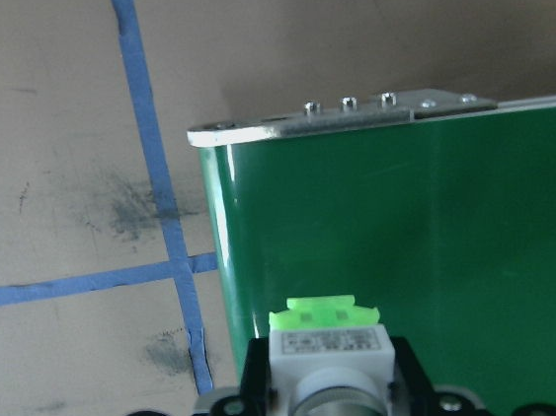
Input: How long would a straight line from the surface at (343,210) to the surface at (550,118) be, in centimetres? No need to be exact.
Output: 9 centimetres
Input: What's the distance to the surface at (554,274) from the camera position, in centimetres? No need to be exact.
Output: 19 centimetres
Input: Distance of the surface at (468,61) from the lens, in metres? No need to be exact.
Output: 0.23 metres
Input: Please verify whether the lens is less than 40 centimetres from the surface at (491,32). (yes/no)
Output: yes
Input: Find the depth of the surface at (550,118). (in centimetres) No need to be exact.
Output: 17 centimetres
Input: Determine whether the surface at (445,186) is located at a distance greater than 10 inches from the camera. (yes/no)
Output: no
